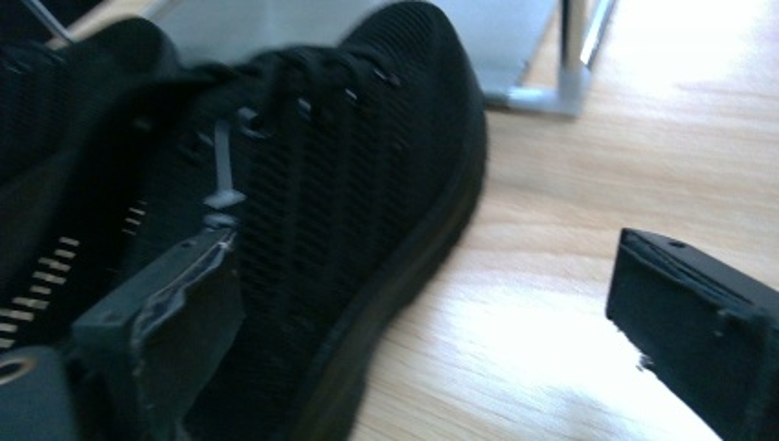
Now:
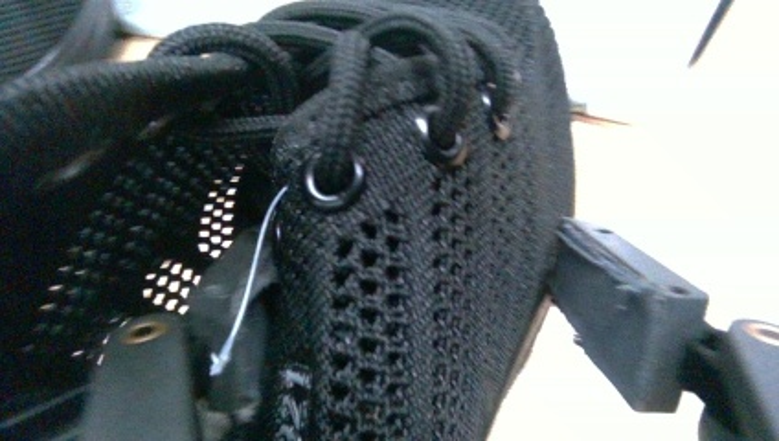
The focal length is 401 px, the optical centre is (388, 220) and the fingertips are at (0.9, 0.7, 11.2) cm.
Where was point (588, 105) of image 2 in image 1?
[511, 100]
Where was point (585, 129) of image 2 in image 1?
[509, 119]
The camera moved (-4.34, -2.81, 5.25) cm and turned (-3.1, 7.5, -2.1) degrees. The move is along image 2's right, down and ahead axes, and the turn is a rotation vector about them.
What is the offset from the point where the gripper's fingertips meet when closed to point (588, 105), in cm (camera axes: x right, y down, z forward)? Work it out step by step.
Same point in image 1: (511, 100)
Lens distortion: small
Corrected for the turn = (511, 100) rotated by (3.1, -7.5, 2.1) degrees = (462, 84)
Shift in x = 462 − 588 = -126 px
Pixels from centre = 462 − 388 = 74 px
Depth = (focal length × move right − pixels from centre × move ahead) ÷ shift = (401 × (-4.34) − 74 × 5.25) ÷ (-126) = (-1740.34 − 388.5) ÷ (-126) = -2128.84 ÷ (-126) = 16.9 cm
Right of the camera = (x − centre x) × depth ÷ focal length = (588 − 388) × 16.9 ÷ 401 = 8.4 cm
Down from the camera = (y − centre y) × depth ÷ focal length = (105 − 220) × 16.9 ÷ 401 = -4.8 cm
Offset = (right, down, depth) − fingertips = (8.4, -4.8, 16.9) − (0.9, 0.7, 11.2) = (7.5, -5.5, 5.7) cm
Would closing now pinch that exact spot? no
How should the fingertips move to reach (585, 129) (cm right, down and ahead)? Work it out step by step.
Same point in image 1: (509, 119)
Lens distortion: small
Corrected for the turn = (509, 119) rotated by (3.1, -7.5, 2.1) degrees = (459, 103)
Shift in x = 459 − 585 = -126 px
Pixels from centre = 459 − 388 = 71 px
Depth = (focal length × move right − pixels from centre × move ahead) ÷ shift = (401 × (-4.34) − 71 × 5.25) ÷ (-126) = (-1740.34 − 372.75) ÷ (-126) = -2113.09 ÷ (-126) = 16.8 cm
Right of the camera = (x − centre x) × depth ÷ focal length = (585 − 388) × 16.8 ÷ 401 = 8.3 cm
Down from the camera = (y − centre y) × depth ÷ focal length = (129 − 220) × 16.8 ÷ 401 = -3.8 cm
Offset = (right, down, depth) − fingertips = (8.3, -3.8, 16.8) − (0.9, 0.7, 11.2) = (7.4, -4.5, 5.6) cm
Would closing now pinch that exact spot? no
